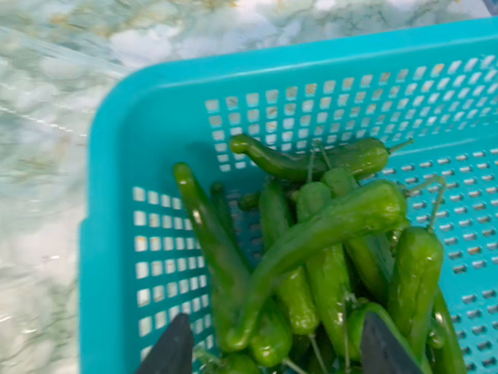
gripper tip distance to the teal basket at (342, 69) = 11.9 centimetres
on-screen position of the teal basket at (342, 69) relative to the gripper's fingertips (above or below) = above
